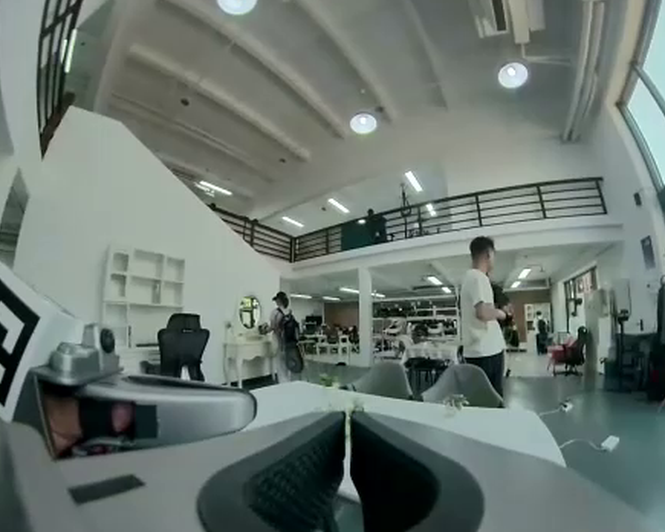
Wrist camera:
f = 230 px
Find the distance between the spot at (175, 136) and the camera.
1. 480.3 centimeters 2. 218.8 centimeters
1.

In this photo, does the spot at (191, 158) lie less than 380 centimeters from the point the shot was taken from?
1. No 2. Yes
1.

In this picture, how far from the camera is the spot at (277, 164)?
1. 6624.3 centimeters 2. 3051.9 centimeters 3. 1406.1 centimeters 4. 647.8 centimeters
4.

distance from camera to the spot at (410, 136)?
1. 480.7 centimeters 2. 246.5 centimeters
1.

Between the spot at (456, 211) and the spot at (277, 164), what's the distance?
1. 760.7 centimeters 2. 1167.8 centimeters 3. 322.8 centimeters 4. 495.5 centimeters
4.

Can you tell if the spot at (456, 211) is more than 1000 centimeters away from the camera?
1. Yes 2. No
2.

